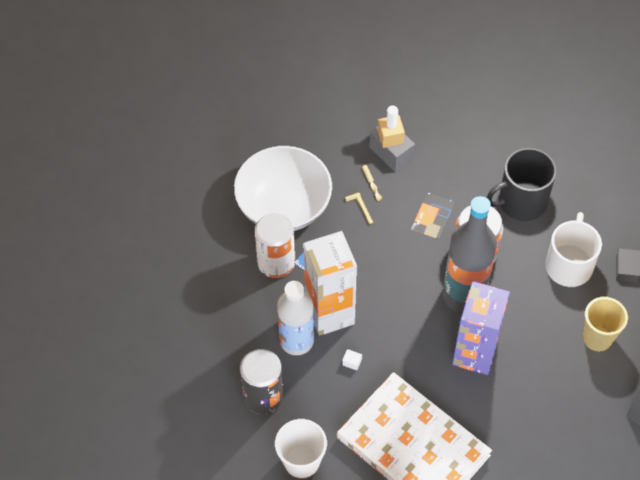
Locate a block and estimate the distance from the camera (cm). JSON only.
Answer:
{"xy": [352, 359], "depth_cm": 230.2}

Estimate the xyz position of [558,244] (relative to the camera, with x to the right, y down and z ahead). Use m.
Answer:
(0.427, 0.008, 2.418)

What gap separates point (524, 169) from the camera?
2471mm

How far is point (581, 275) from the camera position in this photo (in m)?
2.360

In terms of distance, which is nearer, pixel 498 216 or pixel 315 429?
pixel 315 429

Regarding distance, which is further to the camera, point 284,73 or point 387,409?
point 284,73

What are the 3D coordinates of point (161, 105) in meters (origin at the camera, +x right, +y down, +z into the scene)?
(-0.305, -0.259, 2.595)

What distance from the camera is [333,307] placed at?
2.273 m

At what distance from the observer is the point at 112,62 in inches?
104.26

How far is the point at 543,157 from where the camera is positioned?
2.419 meters

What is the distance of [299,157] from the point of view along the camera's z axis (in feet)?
8.147

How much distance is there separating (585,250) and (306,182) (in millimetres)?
521

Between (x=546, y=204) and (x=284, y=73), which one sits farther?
(x=284, y=73)

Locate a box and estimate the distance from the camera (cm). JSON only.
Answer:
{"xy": [330, 282], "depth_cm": 219.2}

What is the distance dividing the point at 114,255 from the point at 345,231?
16.49 inches

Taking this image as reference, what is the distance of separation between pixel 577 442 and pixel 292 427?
0.477m

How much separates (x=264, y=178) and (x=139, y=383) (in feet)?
1.493

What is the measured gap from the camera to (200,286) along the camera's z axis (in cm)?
239.6

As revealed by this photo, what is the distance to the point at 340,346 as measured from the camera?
7.662 feet
